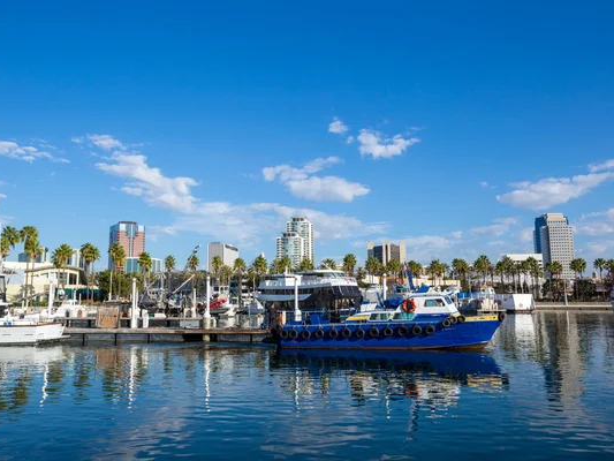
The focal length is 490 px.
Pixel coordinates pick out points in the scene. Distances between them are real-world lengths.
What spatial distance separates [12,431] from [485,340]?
29.5 metres

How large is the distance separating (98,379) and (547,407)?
21422 mm

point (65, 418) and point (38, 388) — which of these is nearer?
point (65, 418)

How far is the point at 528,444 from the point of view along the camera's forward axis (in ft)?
47.8

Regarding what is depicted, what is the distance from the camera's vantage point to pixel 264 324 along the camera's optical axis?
153 ft

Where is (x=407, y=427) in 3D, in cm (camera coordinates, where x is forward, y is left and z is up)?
(1655, -338, -665)

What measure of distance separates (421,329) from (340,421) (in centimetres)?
1926

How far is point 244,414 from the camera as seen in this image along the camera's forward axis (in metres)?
18.3

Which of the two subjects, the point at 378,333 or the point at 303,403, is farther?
the point at 378,333

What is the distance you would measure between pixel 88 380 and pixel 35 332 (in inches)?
769

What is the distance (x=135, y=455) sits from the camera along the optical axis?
1356 cm

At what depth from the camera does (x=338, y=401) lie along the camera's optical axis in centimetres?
2049

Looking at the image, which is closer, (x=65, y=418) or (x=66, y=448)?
(x=66, y=448)

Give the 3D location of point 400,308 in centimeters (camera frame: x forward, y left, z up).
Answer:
(3649, -693, -582)

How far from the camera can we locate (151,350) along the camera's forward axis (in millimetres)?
38498

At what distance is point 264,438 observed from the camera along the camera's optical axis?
1525 cm

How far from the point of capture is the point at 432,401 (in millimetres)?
20432

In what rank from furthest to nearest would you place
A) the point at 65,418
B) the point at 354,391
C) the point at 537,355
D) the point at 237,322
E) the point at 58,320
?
the point at 237,322, the point at 58,320, the point at 537,355, the point at 354,391, the point at 65,418

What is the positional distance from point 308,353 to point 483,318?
12.9 metres

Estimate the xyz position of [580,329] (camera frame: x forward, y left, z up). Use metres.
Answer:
(56.95, -31.47, -11.41)

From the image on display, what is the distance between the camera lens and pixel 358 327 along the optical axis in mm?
36517

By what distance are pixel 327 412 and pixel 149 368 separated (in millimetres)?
15248

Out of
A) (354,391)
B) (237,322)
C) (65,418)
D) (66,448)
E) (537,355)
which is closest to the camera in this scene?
(66,448)
